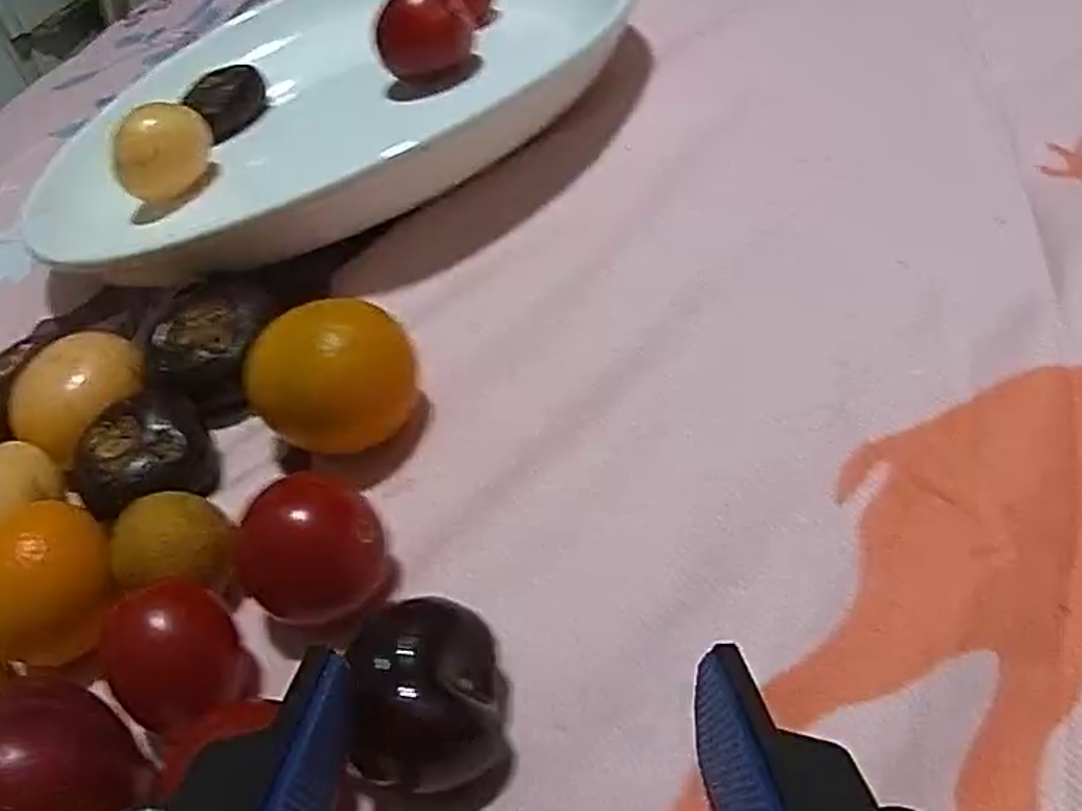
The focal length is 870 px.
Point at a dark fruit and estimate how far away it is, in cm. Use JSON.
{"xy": [423, 659], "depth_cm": 12.9}
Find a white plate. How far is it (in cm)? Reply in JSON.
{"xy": [259, 210], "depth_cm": 21.4}
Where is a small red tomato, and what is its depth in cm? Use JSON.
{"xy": [307, 553], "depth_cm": 15.2}
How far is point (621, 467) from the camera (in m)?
0.171
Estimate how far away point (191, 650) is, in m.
0.145
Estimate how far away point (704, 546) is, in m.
0.153
